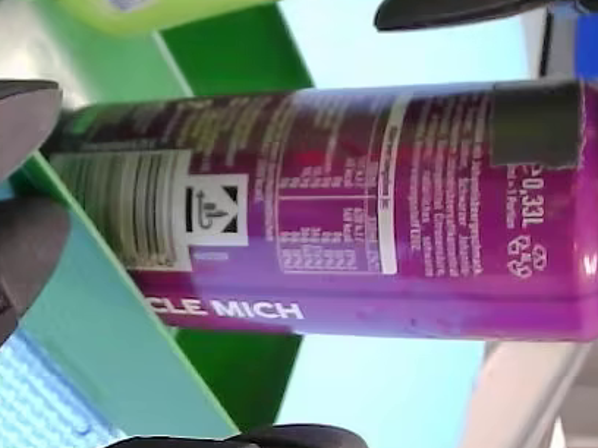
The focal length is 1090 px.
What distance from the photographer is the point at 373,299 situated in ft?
0.646

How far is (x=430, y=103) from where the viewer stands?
19.5 cm

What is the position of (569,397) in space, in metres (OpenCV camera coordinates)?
(0.365, 0.234, 1.363)

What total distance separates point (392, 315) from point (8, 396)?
0.308ft

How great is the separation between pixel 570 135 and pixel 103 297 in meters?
0.096

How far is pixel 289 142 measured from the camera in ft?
0.658

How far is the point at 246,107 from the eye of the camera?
0.696ft

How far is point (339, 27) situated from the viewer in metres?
0.426

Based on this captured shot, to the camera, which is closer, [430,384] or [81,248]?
[81,248]

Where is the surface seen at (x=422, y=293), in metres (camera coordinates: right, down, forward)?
(0.022, 0.013, 0.192)

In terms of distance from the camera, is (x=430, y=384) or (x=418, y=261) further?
(x=430, y=384)

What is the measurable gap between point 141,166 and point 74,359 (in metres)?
0.056

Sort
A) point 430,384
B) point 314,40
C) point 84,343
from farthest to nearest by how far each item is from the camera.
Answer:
1. point 430,384
2. point 314,40
3. point 84,343

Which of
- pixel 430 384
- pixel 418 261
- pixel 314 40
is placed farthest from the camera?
pixel 430 384

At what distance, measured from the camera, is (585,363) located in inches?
53.60

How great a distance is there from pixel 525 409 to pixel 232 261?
3.604ft

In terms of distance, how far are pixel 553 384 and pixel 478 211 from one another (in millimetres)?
1152

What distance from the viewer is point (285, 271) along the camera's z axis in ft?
0.658

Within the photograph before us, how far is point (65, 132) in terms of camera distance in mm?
231

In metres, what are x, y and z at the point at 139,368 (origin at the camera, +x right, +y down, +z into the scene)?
(-0.035, 0.032, 0.233)

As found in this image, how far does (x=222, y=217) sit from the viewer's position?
0.668 feet
